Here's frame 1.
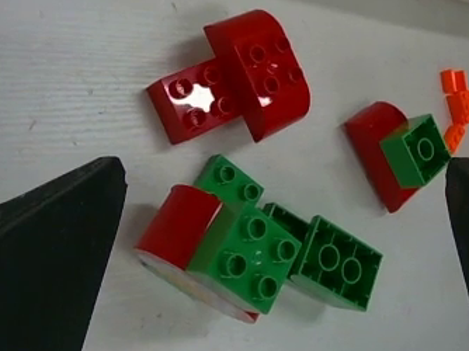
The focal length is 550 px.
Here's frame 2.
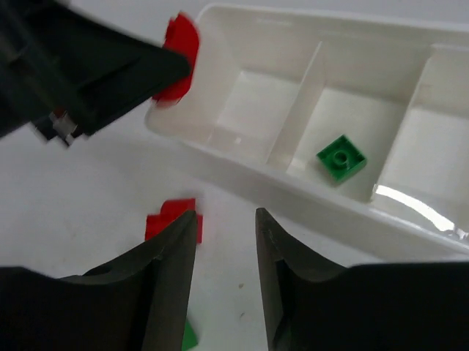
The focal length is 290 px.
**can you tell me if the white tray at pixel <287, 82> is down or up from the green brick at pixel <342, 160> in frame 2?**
up

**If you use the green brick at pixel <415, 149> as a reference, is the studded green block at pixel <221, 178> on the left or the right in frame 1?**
left

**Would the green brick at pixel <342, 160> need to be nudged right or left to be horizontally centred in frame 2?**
left

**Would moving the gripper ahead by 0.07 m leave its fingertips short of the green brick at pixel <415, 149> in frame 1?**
yes

